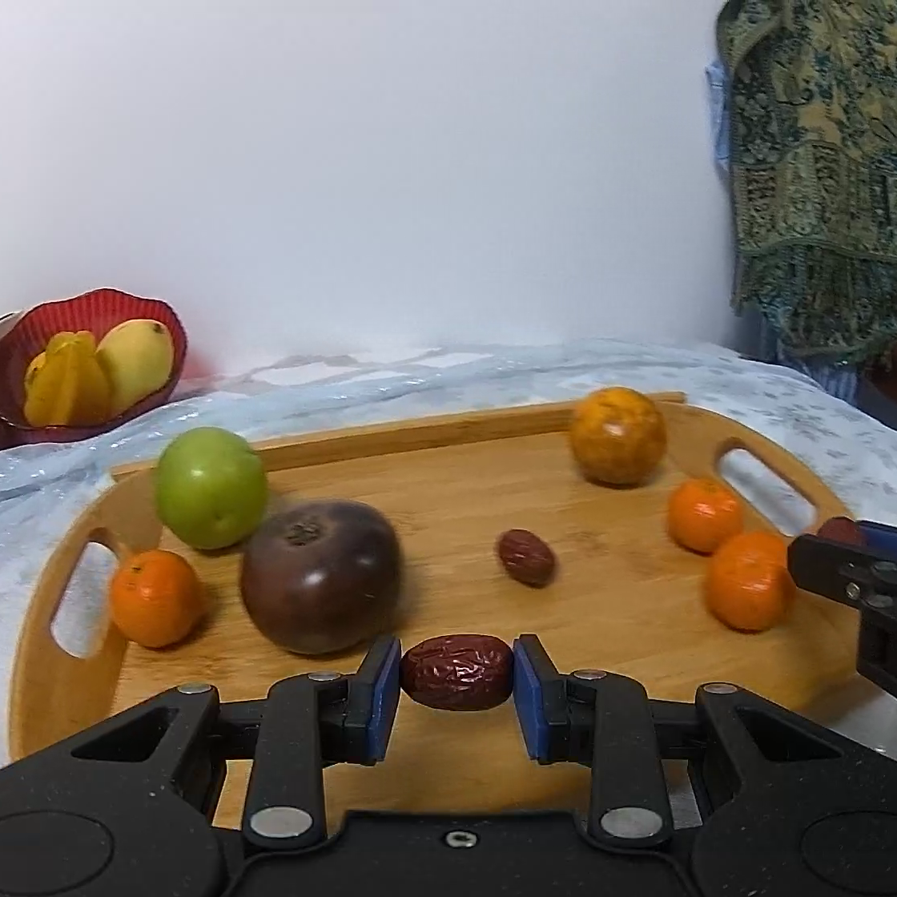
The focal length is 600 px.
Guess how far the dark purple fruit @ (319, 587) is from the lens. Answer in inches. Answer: Somewhere near 8.0 in.
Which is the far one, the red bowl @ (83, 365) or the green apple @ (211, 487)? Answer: I'd go with the red bowl.
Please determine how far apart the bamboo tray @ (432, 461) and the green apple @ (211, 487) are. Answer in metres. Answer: roughly 0.137 m
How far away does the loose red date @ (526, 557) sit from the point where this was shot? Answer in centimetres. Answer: Estimated at 24.9 cm.
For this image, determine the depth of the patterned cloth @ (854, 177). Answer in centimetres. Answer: Maybe 57.9 cm.
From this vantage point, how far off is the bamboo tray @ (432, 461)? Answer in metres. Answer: Roughly 0.352 m.
